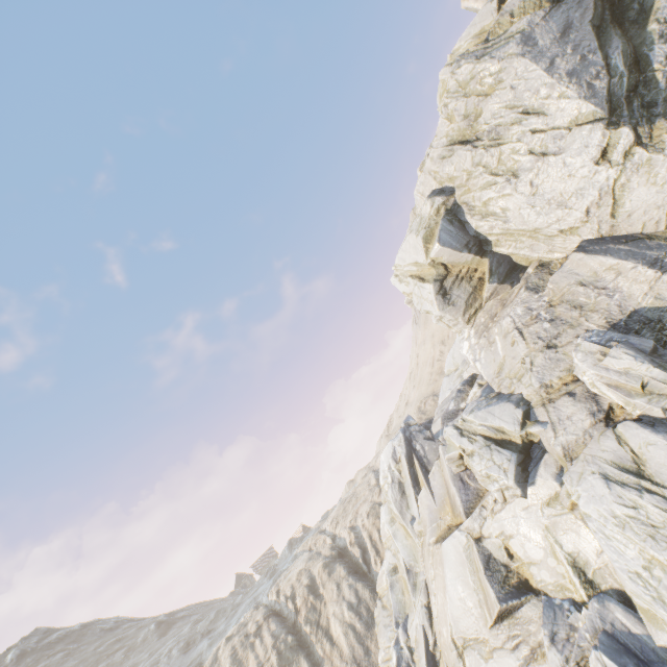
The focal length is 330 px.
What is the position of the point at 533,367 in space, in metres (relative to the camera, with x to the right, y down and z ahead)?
(10.23, 1.74, 17.09)

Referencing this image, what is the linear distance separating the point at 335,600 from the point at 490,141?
3486 centimetres

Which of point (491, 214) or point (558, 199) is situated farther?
point (491, 214)

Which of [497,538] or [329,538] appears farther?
[329,538]

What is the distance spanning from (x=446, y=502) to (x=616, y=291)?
46.6 ft

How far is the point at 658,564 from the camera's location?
9.73m

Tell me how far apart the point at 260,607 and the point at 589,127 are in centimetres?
4928

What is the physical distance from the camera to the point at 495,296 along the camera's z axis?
22.3 metres

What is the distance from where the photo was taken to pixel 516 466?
15688mm

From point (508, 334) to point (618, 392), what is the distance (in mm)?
7208

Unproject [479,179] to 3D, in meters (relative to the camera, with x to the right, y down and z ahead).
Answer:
(8.84, -9.28, 20.14)

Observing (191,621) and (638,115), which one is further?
(191,621)

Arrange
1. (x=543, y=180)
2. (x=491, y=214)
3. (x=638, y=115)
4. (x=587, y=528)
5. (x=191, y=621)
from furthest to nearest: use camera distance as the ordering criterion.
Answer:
(x=191, y=621), (x=491, y=214), (x=543, y=180), (x=638, y=115), (x=587, y=528)

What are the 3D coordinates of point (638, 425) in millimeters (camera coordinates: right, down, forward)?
(10890, 3295, 11914)

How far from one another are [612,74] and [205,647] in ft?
207

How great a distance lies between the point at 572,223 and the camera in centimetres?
1698

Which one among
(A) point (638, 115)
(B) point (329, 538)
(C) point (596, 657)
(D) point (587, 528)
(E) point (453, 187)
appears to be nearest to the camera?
(C) point (596, 657)

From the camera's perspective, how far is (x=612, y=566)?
11.7 metres

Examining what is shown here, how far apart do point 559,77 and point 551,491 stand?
19.0 metres

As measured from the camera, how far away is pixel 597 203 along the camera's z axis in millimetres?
15914

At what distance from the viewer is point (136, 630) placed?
243 feet

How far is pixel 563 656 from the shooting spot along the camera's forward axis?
37.7ft

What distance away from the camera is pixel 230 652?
3023 centimetres
